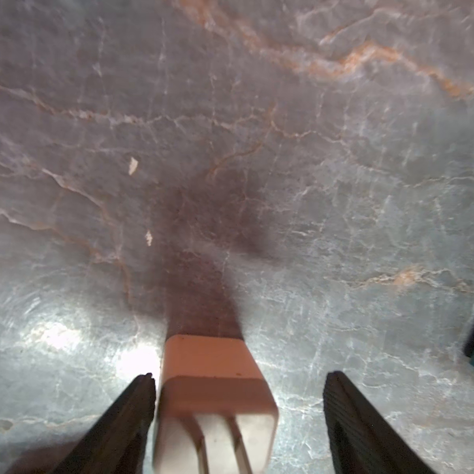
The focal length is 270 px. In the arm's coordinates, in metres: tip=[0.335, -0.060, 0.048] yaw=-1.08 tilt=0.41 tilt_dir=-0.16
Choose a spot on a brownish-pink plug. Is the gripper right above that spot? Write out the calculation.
Brownish-pink plug: pixel (215, 394)
Spot straight below the gripper: (239, 384)
Gap right in the image ≈ -0.010 m
Gap up in the image ≈ 0.001 m
Image right, in the arm's axes = (cos(yaw), sin(yaw)) = (cos(-1.08), sin(-1.08)) = (0.471, -0.882)
Image up, in the arm's axes = (-sin(yaw), cos(yaw)) = (0.882, 0.471)
Move = gap right × image right + gap up × image up = -0.010 × (0.471, -0.882) + 0.001 × (0.882, 0.471) = (-0.004, 0.009) m
New position = tip + move = (0.335, -0.060) + (-0.004, 0.009) = (0.331, -0.051) m
Length of the move = √((-0.004)² + 0.009²) = 0.010 m
Lined up (within 0.02 m)? 0.010 < 0.02, so yes
